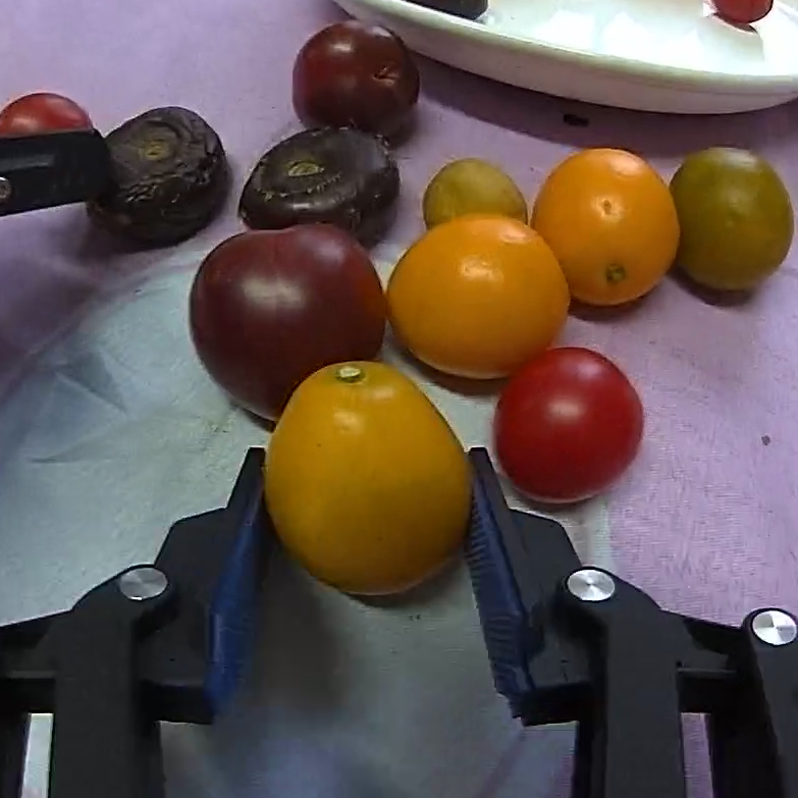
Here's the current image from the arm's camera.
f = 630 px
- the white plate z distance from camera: 22 cm
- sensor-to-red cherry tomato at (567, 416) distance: 11 cm
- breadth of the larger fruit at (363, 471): 3 cm
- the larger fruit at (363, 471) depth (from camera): 9 cm
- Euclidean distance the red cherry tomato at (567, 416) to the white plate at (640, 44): 19 cm
